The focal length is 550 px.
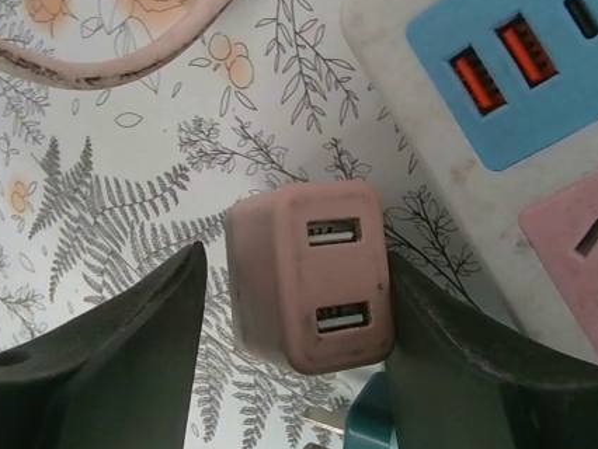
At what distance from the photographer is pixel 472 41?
101 mm

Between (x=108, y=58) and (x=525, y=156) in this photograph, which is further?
(x=108, y=58)

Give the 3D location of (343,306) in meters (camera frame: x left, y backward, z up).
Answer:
(-0.009, -0.120, -0.017)

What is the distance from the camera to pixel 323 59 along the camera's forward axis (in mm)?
149

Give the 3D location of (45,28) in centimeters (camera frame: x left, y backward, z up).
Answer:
(9.3, -19.7, 7.2)

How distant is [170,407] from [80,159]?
0.125 m

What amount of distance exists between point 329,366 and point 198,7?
0.101 metres

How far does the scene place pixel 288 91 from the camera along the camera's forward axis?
156 mm

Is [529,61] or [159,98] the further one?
[159,98]

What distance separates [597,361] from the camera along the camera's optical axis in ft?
0.347

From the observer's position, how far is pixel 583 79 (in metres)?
0.094

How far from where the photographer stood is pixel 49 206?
0.221 m

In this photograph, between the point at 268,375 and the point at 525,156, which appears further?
the point at 268,375

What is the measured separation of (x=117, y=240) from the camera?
0.206m

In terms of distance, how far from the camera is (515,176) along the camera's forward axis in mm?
104

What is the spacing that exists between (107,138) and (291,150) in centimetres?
7.6

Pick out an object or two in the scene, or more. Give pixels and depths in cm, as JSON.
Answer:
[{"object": "pink plug", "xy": [310, 277], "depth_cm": 11.6}, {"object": "power strip", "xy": [518, 66], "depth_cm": 9.8}]

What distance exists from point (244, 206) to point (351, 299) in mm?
33
